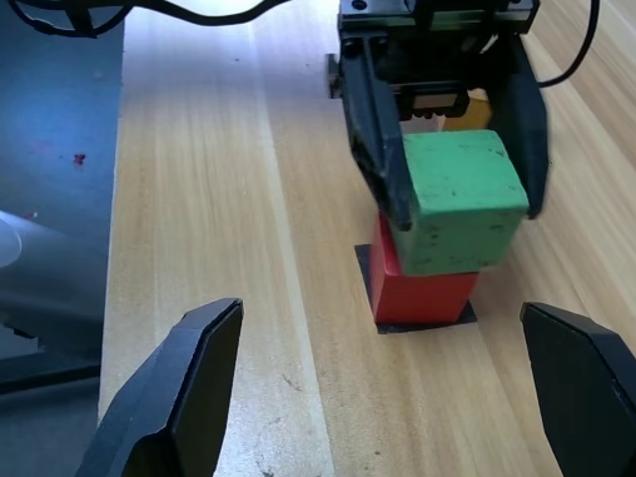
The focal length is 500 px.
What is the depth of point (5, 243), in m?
0.384
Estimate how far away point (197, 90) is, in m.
0.309
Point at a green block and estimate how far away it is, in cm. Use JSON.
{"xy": [460, 193], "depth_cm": 16.8}
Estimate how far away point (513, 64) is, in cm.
19.6
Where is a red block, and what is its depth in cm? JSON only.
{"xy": [420, 292], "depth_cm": 20.5}
